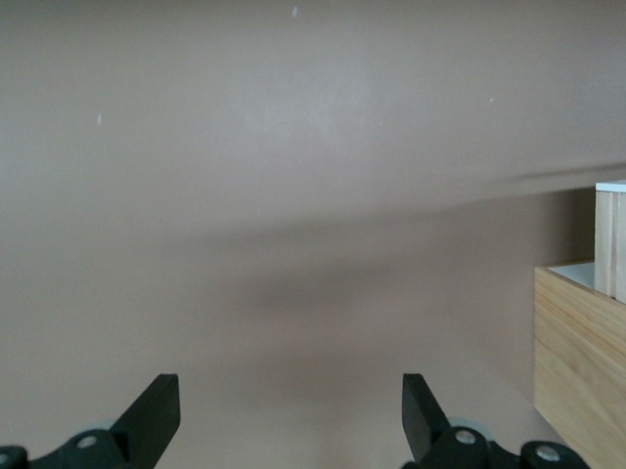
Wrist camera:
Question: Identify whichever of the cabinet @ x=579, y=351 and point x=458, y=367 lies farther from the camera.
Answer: Point x=458, y=367.

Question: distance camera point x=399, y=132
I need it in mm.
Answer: About 540 mm.

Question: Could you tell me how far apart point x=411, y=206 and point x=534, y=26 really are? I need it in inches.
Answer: About 11.5 in.

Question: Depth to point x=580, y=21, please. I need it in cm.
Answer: About 51.4 cm.

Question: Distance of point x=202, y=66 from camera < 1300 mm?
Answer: Yes.

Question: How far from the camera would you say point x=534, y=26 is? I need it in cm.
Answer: About 51.3 cm.

